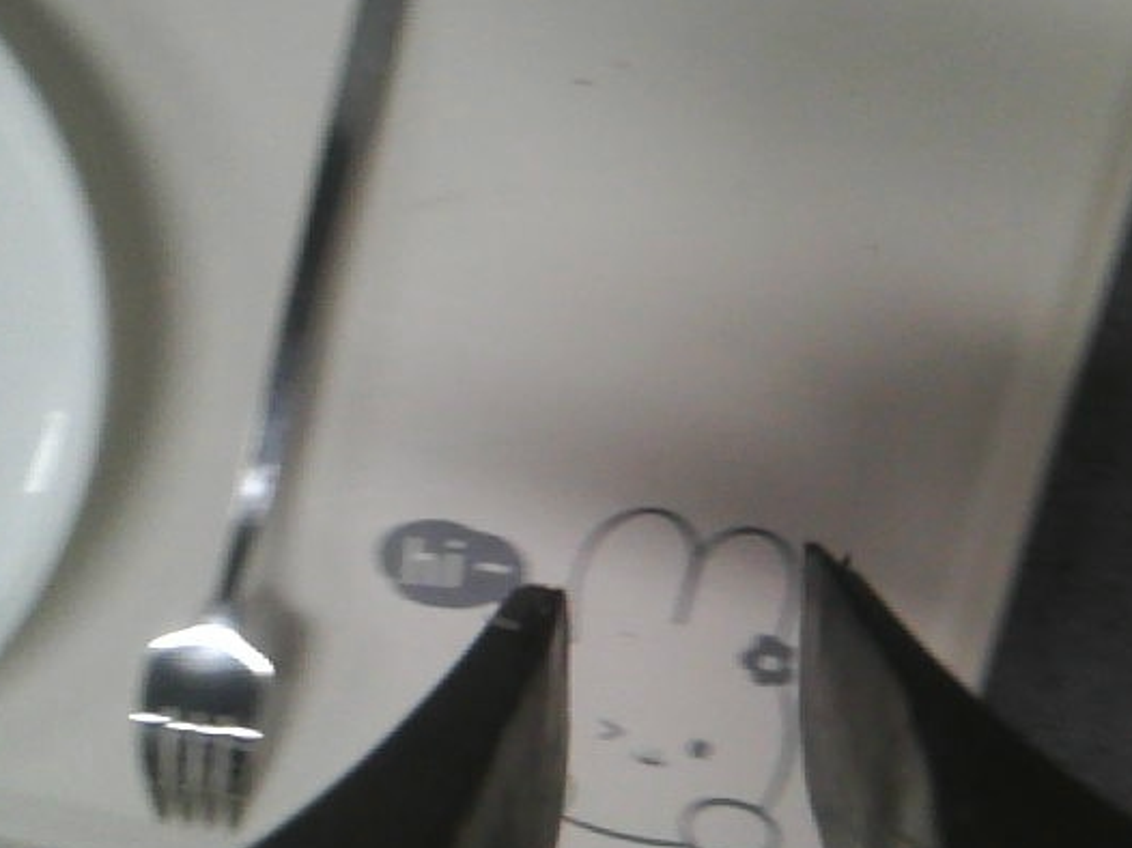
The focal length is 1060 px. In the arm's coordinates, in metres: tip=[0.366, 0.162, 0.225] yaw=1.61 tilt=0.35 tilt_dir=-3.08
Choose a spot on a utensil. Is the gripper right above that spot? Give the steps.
Utensil: pixel (207, 679)
Going straight down, the gripper lands at: (697, 517)
Gap right in the image ≈ -0.095 m
Gap up in the image ≈ -0.026 m
Image right, in the arm's axes = (cos(yaw), sin(yaw)) = (cos(1.61), sin(1.61)) = (-0.039, 0.999)
Image up, in the arm's axes = (-sin(yaw), cos(yaw)) = (-0.999, -0.039)
Move = gap right × image right + gap up × image up = -0.095 × (-0.039, 0.999) + (-0.026) × (-0.999, -0.039) = (0.030, -0.094) m
Target = tip + move = (0.366, 0.162) + (0.030, -0.094) = (0.396, 0.068) m
Distance to move = √(0.030² + (-0.094)²) = 0.099 m
Lined up (within 0.02 m)? 0.099 ≥ 0.02, so no
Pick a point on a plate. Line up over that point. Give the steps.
Plate: pixel (48, 328)
Going straight down, the gripper lands at: (697, 517)
Gap right in the image ≈ -0.126 m
Gap up in the image ≈ 0.042 m
Image right, in the arm's axes = (cos(yaw), sin(yaw)) = (cos(1.61), sin(1.61)) = (-0.039, 0.999)
Image up, in the arm's axes = (-sin(yaw), cos(yaw)) = (-0.999, -0.039)
Move = gap right × image right + gap up × image up = -0.126 × (-0.039, 0.999) + 0.042 × (-0.999, -0.039) = (-0.037, -0.128) m
Target = tip + move = (0.366, 0.162) + (-0.037, -0.128) = (0.329, 0.034) m
Distance to move = √((-0.037)² + (-0.128)²) = 0.133 m
Lined up to begin with (within 0.02 m)? 0.133 ≥ 0.02, so no
